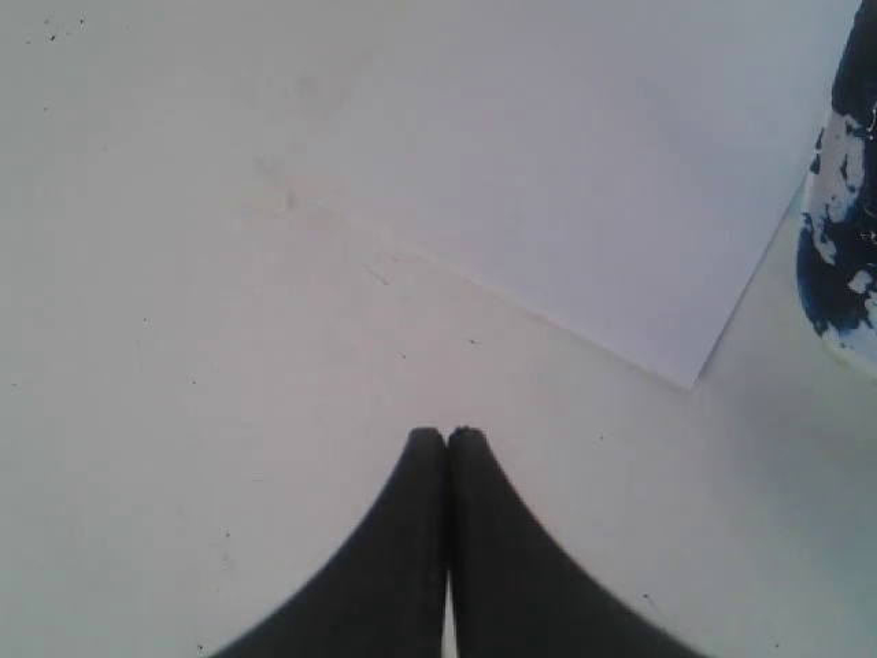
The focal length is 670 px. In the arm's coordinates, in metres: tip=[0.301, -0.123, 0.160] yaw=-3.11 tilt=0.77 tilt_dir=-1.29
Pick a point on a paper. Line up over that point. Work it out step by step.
Paper: pixel (576, 165)
Spot straight below the gripper: (528, 527)
Gap right in the picture ≈ 0.029 m
Gap up in the picture ≈ 0.154 m
Picture right, in the arm's axes = (cos(yaw), sin(yaw)) = (cos(-3.11), sin(-3.11)) = (-1.000, -0.032)
Picture up, in the arm's axes = (-sin(yaw), cos(yaw)) = (0.032, -1.000)
Move = gap right · picture right + gap up · picture up = 0.029 · (-1.000, -0.032) + 0.154 · (0.032, -1.000) = (-0.024, -0.155) m
Target = tip + move = (0.301, -0.123) + (-0.024, -0.155) = (0.277, -0.278) m
Length of the move = √((-0.024)² + (-0.155)²) = 0.157 m
Lined up to begin with (within 0.02 m)? 0.157 ≥ 0.02, so no
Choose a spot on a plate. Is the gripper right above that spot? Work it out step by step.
Plate: pixel (836, 247)
Spot straight below the gripper: (528, 527)
Gap right in the picture ≈ 0.119 m
Gap up in the picture ≈ 0.096 m
Picture right, in the arm's axes = (cos(yaw), sin(yaw)) = (cos(-3.11), sin(-3.11)) = (-1.000, -0.032)
Picture up, in the arm's axes = (-sin(yaw), cos(yaw)) = (0.032, -1.000)
Move = gap right · picture right + gap up · picture up = 0.119 · (-1.000, -0.032) + 0.096 · (0.032, -1.000) = (-0.116, -0.100) m
Target = tip + move = (0.301, -0.123) + (-0.116, -0.100) = (0.185, -0.223) m
Length of the move = √((-0.116)² + (-0.100)²) = 0.153 m
Lined up (within 0.02 m)? 0.153 ≥ 0.02, so no
